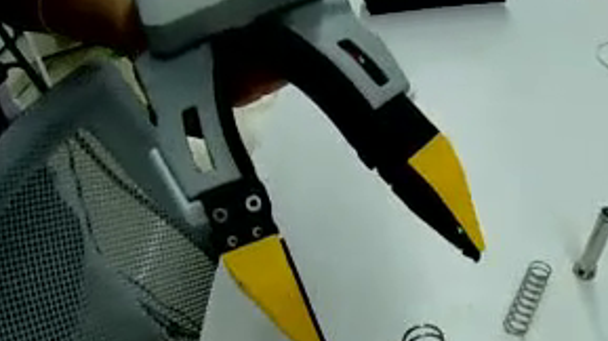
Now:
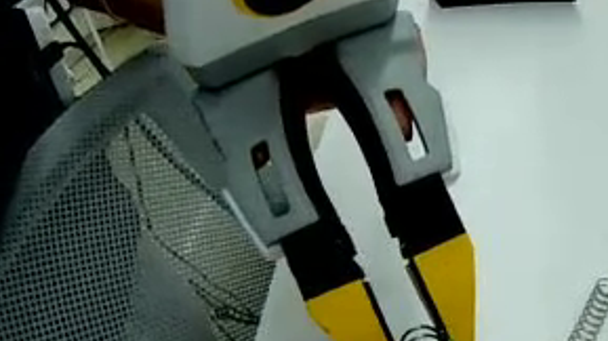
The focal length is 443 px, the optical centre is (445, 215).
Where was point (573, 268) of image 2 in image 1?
[506, 253]
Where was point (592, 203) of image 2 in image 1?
[522, 191]
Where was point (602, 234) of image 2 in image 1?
[534, 220]
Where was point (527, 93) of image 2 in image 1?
[456, 91]
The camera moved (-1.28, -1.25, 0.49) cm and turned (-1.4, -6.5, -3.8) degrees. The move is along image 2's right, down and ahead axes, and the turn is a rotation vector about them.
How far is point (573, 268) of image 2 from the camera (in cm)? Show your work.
In image 1: (506, 253)
Lens distortion: small
Corrected for the turn = (506, 253) rotated by (1.4, 6.5, 3.8) degrees = (556, 249)
Parallax in y = 249 - 268 = -19 px
Pixels from centre = 249 - 215 = 34 px
Depth = (focal length * move down - pixels from centre * move ahead) / parallax = (443 * (-1.25) - 34 * 0.49) / (-19) = (-553.75 - 16.66) / (-19) = -570.41 / (-19) = 30.0 cm
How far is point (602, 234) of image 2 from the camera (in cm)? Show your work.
In image 1: (534, 220)
Lens distortion: too large to triangulate
Estimated depth: about 31.5 cm
